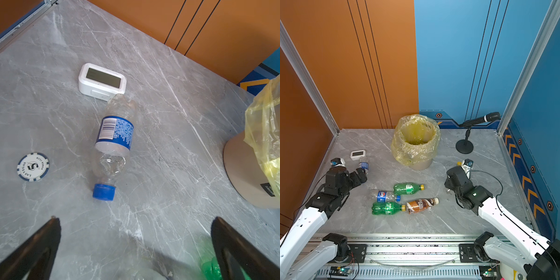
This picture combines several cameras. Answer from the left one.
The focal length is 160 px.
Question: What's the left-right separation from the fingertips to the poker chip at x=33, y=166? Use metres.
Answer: Left by 0.150 metres

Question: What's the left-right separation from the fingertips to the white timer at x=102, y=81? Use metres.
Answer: Left by 0.062 metres

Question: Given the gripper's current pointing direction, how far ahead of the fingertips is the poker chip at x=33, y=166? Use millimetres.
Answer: 129 millimetres

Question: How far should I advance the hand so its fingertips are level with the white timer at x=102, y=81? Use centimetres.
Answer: 25.6 centimetres

